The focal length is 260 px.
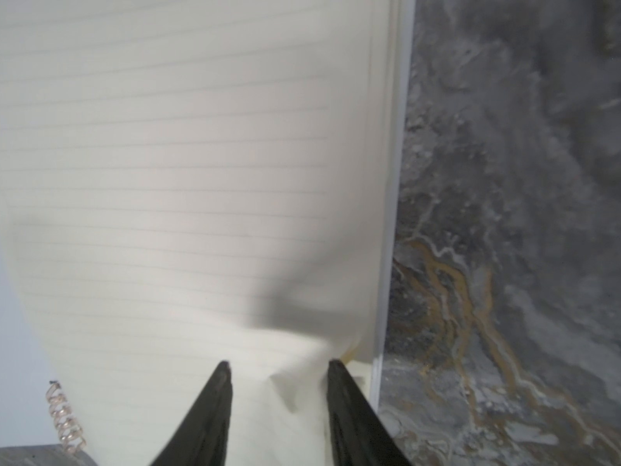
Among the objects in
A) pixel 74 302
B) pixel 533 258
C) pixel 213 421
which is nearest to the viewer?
pixel 213 421

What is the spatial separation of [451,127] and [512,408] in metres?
0.099

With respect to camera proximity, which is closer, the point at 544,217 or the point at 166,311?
the point at 544,217

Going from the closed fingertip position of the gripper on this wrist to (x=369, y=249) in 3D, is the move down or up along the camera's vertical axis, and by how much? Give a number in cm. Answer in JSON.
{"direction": "up", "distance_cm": 4.4}

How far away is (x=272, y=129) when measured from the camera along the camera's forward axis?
0.279 feet

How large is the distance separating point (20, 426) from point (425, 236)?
0.938 feet

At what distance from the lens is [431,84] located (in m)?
0.080

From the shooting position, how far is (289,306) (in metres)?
0.107

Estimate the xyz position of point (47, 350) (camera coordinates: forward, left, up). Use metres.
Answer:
(0.129, 0.145, -0.060)

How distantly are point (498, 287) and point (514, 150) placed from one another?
41 mm

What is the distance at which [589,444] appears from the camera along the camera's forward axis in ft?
0.350

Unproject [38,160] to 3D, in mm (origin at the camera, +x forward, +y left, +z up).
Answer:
(94, 112, 28)

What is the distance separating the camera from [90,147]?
0.295ft

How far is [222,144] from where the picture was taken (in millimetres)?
86

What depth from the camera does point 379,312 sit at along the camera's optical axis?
0.103 metres

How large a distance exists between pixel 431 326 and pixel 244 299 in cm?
7.2

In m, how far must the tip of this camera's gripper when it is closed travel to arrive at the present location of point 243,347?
0.029

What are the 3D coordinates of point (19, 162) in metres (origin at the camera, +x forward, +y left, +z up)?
(0.096, 0.123, 0.028)

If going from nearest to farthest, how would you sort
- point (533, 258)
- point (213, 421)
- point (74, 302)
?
point (213, 421) → point (533, 258) → point (74, 302)

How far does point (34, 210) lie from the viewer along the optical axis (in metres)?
0.102

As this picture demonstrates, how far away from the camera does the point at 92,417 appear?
0.140 meters

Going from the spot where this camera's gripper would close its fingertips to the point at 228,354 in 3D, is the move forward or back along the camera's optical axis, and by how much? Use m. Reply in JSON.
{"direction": "forward", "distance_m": 0.022}

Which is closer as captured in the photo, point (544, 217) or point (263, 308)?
point (544, 217)

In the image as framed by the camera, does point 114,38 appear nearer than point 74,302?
Yes

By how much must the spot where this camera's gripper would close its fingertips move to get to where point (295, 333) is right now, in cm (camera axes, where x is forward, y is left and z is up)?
(1.6, -0.4, 1.0)

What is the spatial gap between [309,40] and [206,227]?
0.068m

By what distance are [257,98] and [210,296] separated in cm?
7.5
